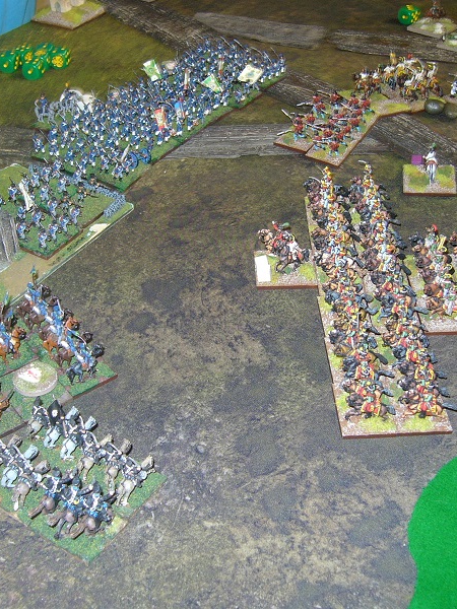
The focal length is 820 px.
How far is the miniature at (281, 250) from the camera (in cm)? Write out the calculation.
Opposite edges: (285, 222), (285, 288)
Real span ≈ 4.4 cm
Span in pixels = 288 − 222 = 66 px
Depth = focal length × real span ÷ span in pixels = 820 × 4.4 ÷ 66 = 54.7 cm
